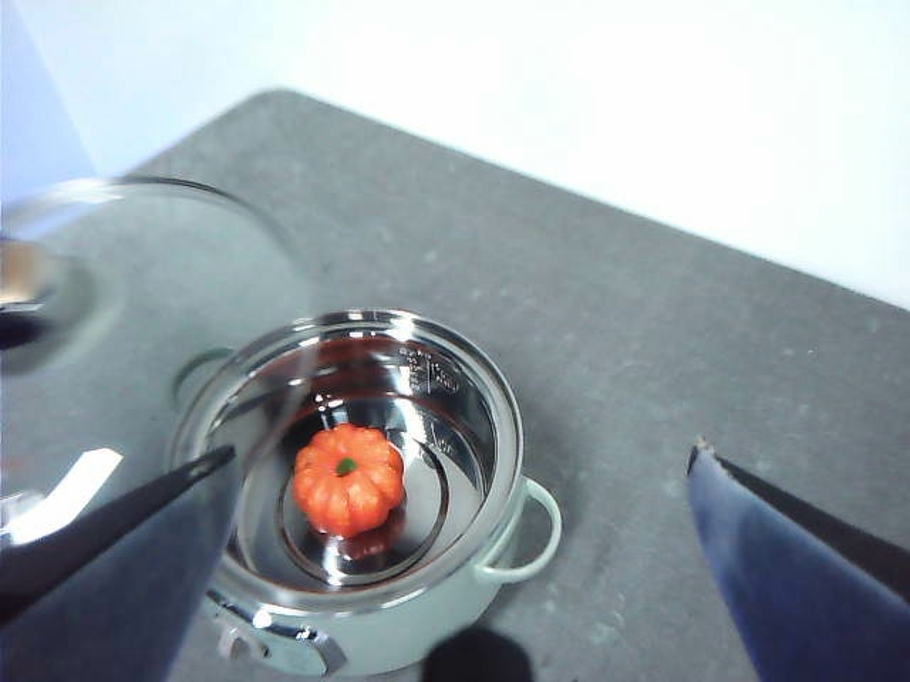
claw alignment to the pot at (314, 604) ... 8.6 cm to the left, 20.2 cm down
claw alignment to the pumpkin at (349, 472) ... 8.1 cm to the left, 17.4 cm down
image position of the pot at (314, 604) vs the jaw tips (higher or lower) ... lower
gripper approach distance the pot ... 17.2 cm
